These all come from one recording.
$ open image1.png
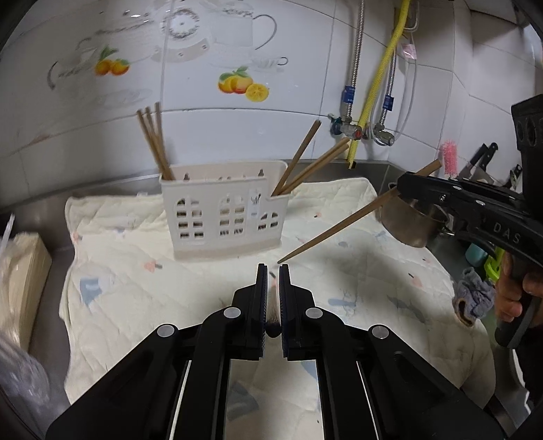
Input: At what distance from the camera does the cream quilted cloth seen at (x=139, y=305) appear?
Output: Approx. 240 millimetres
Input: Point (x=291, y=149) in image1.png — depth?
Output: Approx. 455 millimetres
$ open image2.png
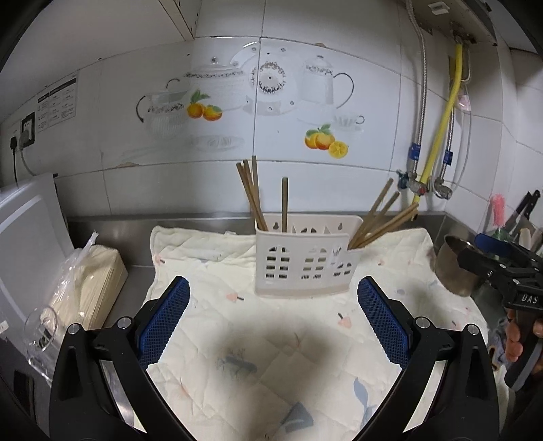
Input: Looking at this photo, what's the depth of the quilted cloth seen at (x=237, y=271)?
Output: Approx. 411 millimetres
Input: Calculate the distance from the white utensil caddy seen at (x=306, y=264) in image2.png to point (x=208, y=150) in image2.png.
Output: Approx. 269 millimetres
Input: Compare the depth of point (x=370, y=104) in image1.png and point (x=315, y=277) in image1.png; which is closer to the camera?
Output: Point (x=315, y=277) in image1.png
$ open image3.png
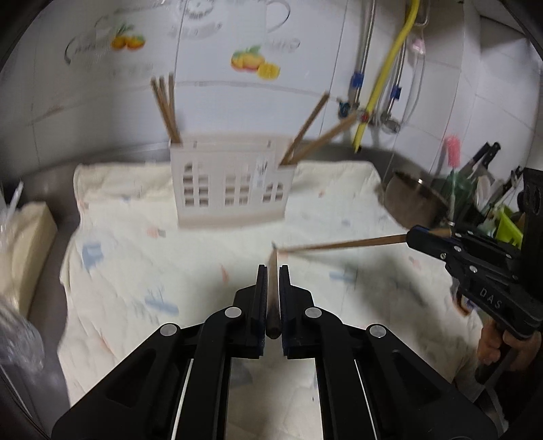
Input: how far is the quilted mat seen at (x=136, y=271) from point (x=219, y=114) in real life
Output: Approx. 307 millimetres
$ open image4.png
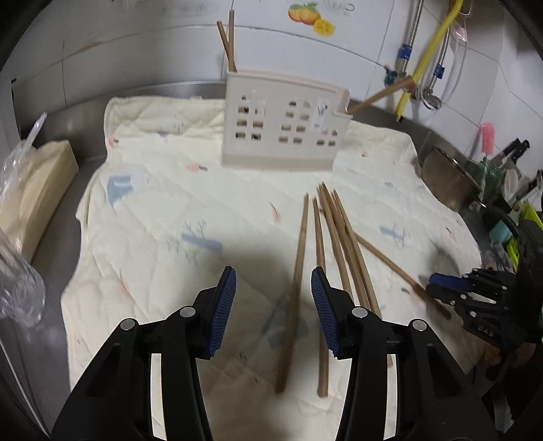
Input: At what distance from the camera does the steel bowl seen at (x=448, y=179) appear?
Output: Approx. 344 millimetres
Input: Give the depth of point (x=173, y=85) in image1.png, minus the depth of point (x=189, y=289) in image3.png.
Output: 41 millimetres
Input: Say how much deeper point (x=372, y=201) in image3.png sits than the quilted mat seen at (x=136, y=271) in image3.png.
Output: Approx. 272 millimetres
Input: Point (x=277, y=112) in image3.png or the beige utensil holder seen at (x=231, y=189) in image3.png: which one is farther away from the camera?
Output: Point (x=277, y=112) in image3.png
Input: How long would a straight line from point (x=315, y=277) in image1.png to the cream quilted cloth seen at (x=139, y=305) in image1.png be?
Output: Approx. 272 millimetres
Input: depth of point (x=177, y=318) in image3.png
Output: Approx. 203 millimetres
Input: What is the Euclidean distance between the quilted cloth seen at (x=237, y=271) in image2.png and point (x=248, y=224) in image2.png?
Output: Approx. 99 millimetres
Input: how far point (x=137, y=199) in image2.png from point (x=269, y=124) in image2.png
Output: Approx. 308 millimetres
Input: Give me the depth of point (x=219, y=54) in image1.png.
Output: Approx. 279 millimetres
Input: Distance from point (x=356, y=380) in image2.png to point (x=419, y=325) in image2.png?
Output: Approx. 251 millimetres
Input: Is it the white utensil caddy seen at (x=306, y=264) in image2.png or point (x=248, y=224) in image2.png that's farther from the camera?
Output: Point (x=248, y=224) in image2.png
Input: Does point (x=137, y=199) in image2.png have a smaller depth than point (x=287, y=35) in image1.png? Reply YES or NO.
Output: NO
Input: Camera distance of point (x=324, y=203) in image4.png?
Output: Approx. 275 millimetres
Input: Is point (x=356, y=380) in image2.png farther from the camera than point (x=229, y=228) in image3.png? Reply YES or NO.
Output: NO
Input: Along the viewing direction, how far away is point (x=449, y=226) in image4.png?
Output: Approx. 318 millimetres
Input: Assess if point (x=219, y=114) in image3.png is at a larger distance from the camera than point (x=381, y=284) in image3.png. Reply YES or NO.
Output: YES
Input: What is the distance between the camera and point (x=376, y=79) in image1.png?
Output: Approx. 379 millimetres
